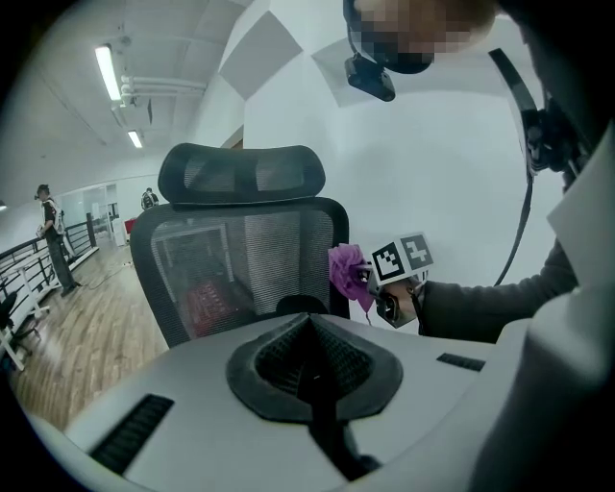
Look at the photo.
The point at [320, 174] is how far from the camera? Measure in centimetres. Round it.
roughly 34 centimetres

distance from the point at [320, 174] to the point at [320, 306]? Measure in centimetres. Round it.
roughly 34 centimetres

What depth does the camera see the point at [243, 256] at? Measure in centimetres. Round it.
roughly 31 centimetres

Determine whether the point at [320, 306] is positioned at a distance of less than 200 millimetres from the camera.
nope

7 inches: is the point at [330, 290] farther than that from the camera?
yep

